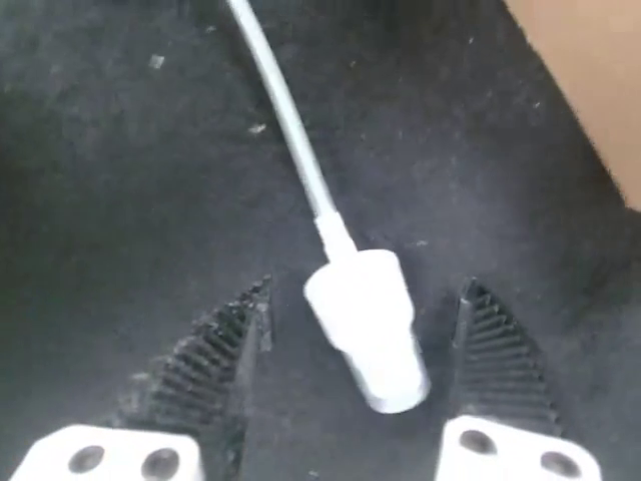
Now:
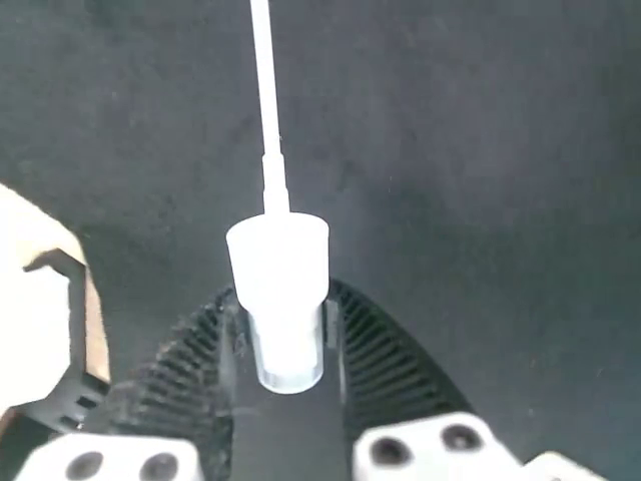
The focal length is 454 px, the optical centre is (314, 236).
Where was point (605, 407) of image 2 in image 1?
out of view
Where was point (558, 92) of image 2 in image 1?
out of view
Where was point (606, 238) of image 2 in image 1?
out of view
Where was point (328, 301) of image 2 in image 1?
moved
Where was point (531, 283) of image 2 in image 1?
out of view
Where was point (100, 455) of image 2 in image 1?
on the gripper
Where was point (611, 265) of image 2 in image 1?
out of view
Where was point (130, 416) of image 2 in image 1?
on the gripper
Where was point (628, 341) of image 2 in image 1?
out of view
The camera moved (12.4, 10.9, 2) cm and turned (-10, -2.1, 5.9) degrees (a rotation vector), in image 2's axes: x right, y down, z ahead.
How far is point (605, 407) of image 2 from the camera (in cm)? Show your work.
Match in image 1: out of view, so can't triangulate
Depth ≈ 22.0 cm
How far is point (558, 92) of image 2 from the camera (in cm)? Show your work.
Match in image 1: out of view, so can't triangulate
Depth ≈ 15.4 cm
